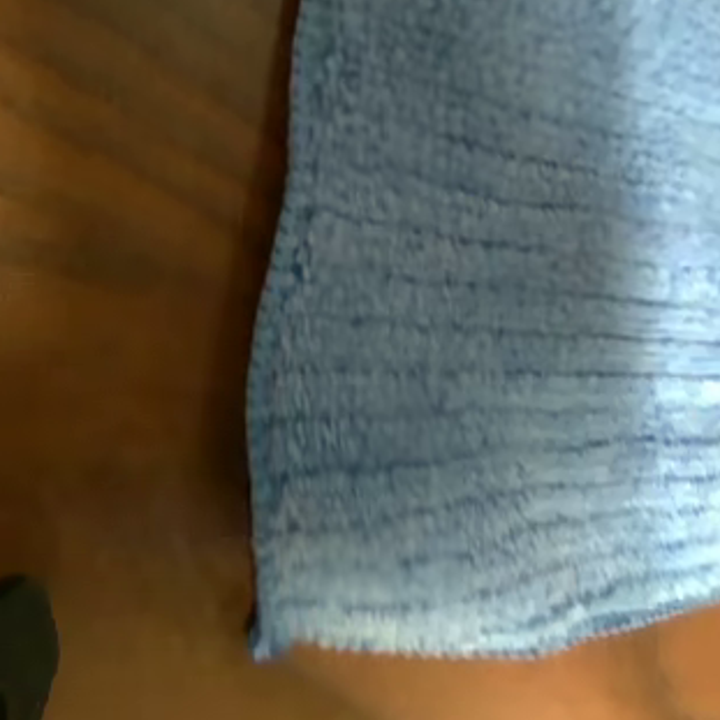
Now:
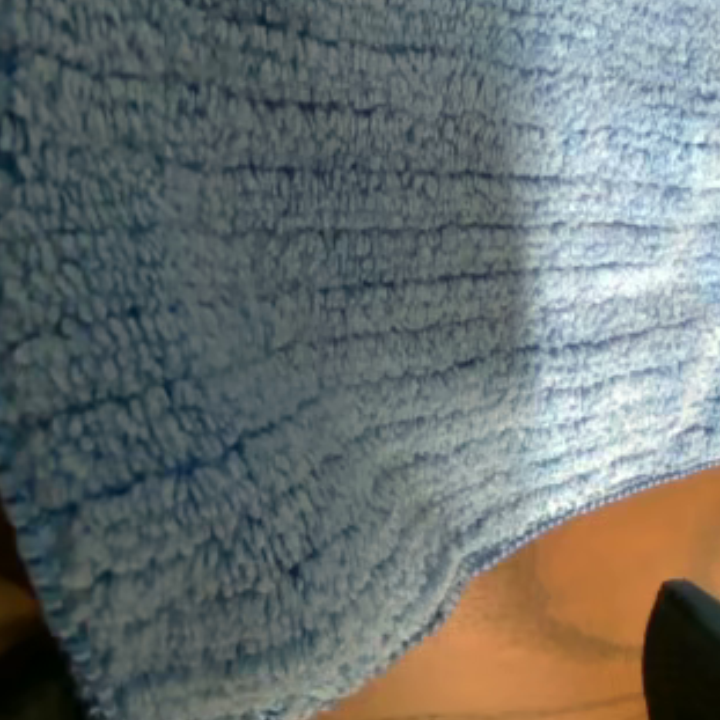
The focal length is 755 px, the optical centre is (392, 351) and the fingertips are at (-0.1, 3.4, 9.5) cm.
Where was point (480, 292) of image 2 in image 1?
[605, 387]
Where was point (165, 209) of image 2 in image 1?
[381, 309]
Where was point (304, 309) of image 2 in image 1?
[477, 383]
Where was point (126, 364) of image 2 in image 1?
[332, 399]
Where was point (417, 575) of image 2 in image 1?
[520, 613]
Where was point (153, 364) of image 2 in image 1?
[346, 402]
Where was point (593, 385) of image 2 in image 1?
[706, 476]
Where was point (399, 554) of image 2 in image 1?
[507, 591]
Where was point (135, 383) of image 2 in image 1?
[336, 412]
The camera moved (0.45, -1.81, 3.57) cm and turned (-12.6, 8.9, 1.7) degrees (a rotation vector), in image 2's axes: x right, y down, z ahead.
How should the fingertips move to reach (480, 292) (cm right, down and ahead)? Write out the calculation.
In image 1: (605, 387)
Lens distortion: small
Without the rotation = (605, 387) rotated by (12.6, -8.9, -1.7) degrees = (483, 216)
Disparity in y = 216 − 292 = -76 px
Pixels from centre = 216 − 351 = -135 px
Depth = (focal length × move down − pixels from centre × move ahead) ÷ disparity = (755 × (-1.81) − (-135) × 3.57) ÷ (-76) = (-1366.55 − (-481.95)) ÷ (-76) = -884.6 ÷ (-76) = 11.6 cm
Right of the camera = (x − centre x) × depth ÷ focal length = (480 − 392) × 11.6 ÷ 755 = 1.4 cm
Down from the camera = (y − centre y) × depth ÷ focal length = (292 − 351) × 11.6 ÷ 755 = -0.9 cm
From the fingertips = (right, down, depth) − fingertips = (1.4, -0.9, 11.6) − (-0.1, 3.4, 9.5) = (1.5, -4.3, 2.1) cm
Between the fingers? no
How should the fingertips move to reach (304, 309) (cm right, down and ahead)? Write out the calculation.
In image 1: (477, 383)
Lens distortion: small
Without the rotation = (477, 383) rotated by (12.6, -8.9, -1.7) degrees = (358, 215)
Disparity in y = 215 − 309 = -94 px
Pixels from centre = 215 − 351 = -136 px
Depth = (focal length × move down − pixels from centre × move ahead) ÷ disparity = (755 × (-1.81) − (-136) × 3.57) ÷ (-94) = (-1366.55 − (-485.52)) ÷ (-94) = -881.03 ÷ (-94) = 9.4 cm
Right of the camera = (x − centre x) × depth ÷ focal length = (304 − 392) × 9.4 ÷ 755 = -1.1 cm
Down from the camera = (y − centre y) × depth ÷ focal length = (309 − 351) × 9.4 ÷ 755 = -0.5 cm
From the fingertips = (right, down, depth) − fingertips = (-1.1, -0.5, 9.4) − (-0.1, 3.4, 9.5) = (-1.0, -3.9, -0.1) cm
Between the fingers? no
